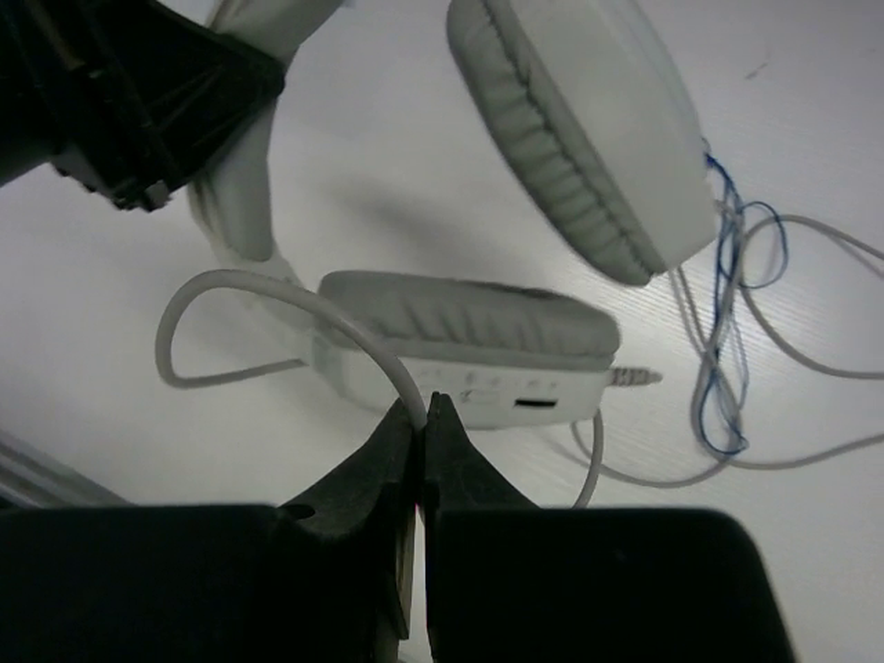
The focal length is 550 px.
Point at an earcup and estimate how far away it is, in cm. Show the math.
Position in the image: (535, 130)
Endpoints: (510, 165), (579, 124)
Span in pixels = √((579 - 510)² + (165 - 124)²) = 80 px
Actual span ≈ 2.3 cm
Depth = focal length × actual span / span in pixels = 550 × 2.3 / 80 = 15.8 cm
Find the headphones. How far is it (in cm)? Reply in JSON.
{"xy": [575, 86], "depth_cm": 14.8}
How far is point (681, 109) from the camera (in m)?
0.155
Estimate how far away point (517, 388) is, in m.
0.187
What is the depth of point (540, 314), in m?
0.187
